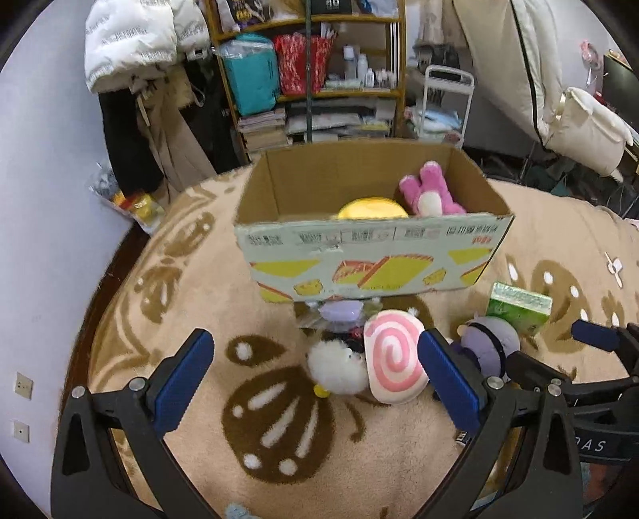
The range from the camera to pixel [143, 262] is 35.6 cm.
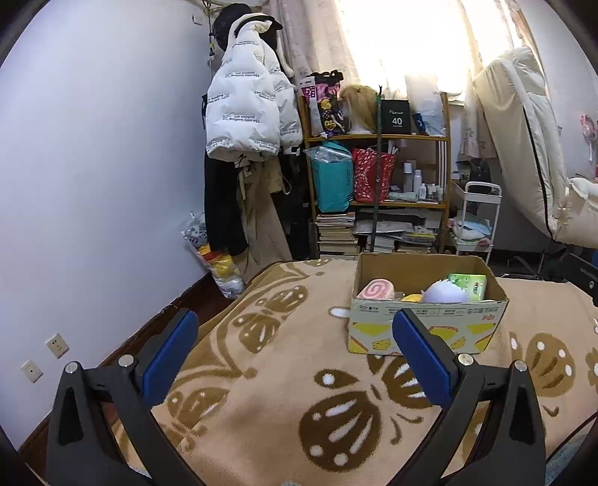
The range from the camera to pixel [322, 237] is 118.8 cm.
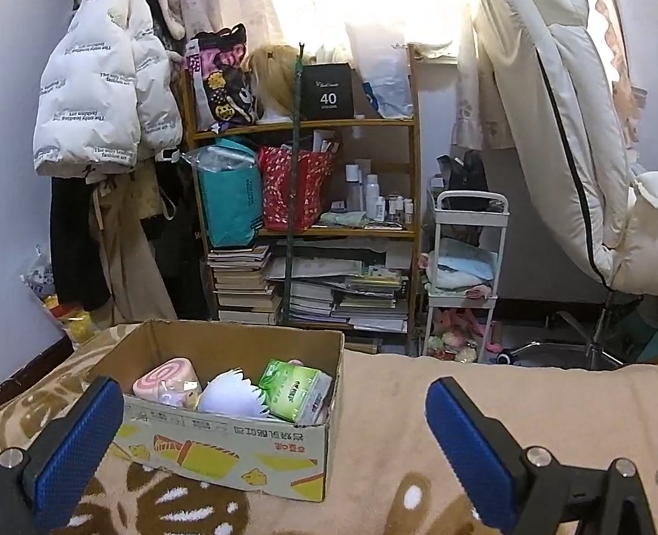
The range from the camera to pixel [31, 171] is 93.9 cm.
